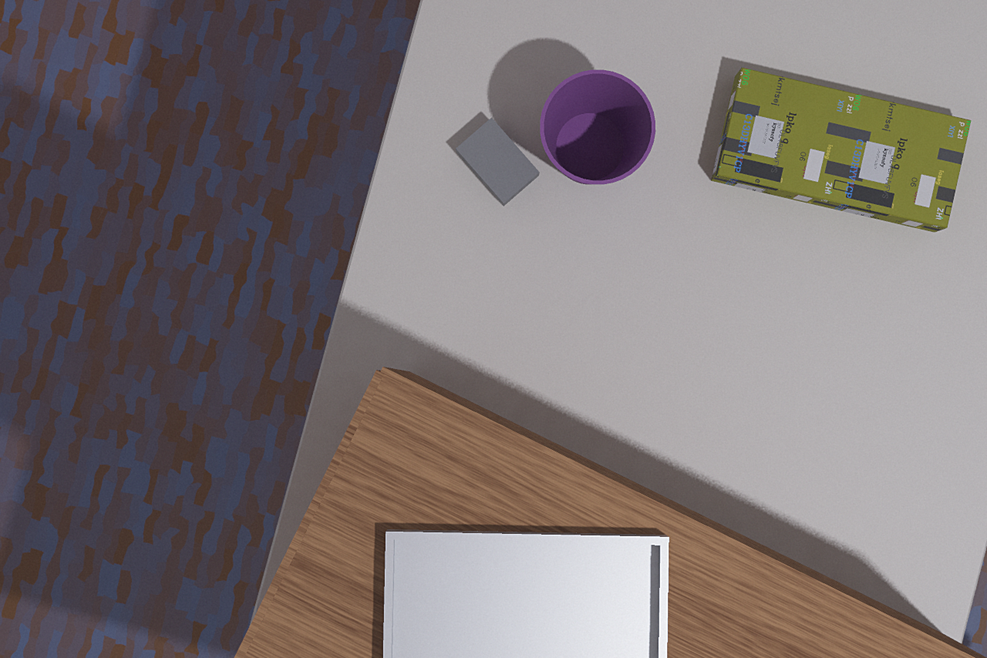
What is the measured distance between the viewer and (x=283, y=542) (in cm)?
128.5

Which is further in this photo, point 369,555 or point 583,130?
point 583,130

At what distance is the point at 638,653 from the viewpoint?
97.2cm

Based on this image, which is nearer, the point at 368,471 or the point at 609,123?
the point at 368,471

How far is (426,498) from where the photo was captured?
0.979 metres

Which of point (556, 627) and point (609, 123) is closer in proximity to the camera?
point (556, 627)

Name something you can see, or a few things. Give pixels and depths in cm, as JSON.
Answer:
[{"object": "box", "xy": [840, 150], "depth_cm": 125.8}, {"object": "cup", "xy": [597, 127], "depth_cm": 129.3}]

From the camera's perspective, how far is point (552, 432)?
128.8 centimetres

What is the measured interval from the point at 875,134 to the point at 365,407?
20.05 inches

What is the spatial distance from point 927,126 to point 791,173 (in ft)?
0.370

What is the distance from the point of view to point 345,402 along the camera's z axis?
4.229 feet

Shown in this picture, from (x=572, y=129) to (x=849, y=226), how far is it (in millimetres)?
236

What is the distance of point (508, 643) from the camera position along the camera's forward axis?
0.973 m

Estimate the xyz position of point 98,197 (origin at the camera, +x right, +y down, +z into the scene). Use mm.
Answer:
(-521, -173, 2121)

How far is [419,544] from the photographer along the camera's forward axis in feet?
3.198

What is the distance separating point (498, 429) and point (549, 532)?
70mm

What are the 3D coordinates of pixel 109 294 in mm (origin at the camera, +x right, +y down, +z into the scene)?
(-506, -45, 2116)

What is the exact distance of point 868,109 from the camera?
1259 mm
